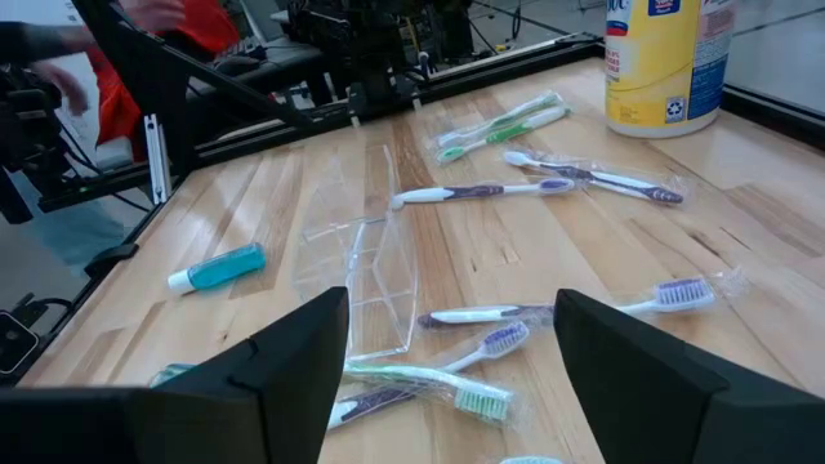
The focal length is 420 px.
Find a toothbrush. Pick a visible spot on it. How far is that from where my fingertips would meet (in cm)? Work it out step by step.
Where the fingertips would meet: pixel (454, 306), depth ≈ 10.9 cm
Toothbrush: pixel (634, 187), depth ≈ 36.2 cm
Ahead = object depth - fingertip depth = 36.2 - 10.9 = 25.3 cm
Right of the fingertips ≈ 18.1 cm
Down from the fingertips ≈ -5.9 cm
Distance = sqrt(ahead^2 + right^2 + down^2) = sqrt(25.3^2 + 18.1^2 + (-5.9)^2) = 31.7 cm
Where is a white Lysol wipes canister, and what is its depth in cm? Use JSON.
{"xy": [668, 36], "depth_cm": 37.2}
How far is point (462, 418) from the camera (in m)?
0.24
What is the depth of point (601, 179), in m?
0.39
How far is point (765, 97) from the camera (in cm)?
41.3
